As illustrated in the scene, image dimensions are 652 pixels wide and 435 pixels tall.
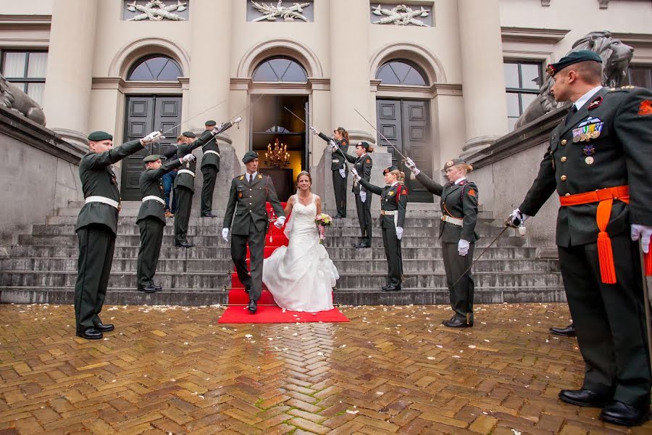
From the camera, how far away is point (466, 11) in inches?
477

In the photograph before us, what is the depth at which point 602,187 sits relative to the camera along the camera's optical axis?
2303 millimetres

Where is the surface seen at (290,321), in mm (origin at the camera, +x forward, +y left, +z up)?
(4797, 459, -1330)

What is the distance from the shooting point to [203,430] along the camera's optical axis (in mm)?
2061

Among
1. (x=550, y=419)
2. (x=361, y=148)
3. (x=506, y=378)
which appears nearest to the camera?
(x=550, y=419)

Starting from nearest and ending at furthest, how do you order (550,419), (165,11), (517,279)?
(550,419)
(517,279)
(165,11)

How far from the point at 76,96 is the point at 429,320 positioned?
11671mm

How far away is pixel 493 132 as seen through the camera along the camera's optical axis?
37.7ft

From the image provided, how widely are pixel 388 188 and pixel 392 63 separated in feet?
27.1

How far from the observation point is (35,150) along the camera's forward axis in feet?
26.4

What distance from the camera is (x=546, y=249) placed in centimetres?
729

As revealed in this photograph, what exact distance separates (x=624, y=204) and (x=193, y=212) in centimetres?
848

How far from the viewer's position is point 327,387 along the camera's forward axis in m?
2.65

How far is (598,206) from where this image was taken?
2.29m

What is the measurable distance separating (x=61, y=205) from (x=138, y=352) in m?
7.29

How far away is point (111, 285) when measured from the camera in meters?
6.06

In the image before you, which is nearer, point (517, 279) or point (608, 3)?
point (517, 279)

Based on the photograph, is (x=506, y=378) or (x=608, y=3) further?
(x=608, y=3)

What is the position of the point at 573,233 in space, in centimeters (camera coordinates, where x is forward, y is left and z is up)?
(240, -158, -10)

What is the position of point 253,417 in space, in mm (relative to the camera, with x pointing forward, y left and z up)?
(2209, 429, -1176)

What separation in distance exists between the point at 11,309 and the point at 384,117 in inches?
428

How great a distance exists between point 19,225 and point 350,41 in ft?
31.6

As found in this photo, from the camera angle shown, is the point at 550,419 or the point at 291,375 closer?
the point at 550,419
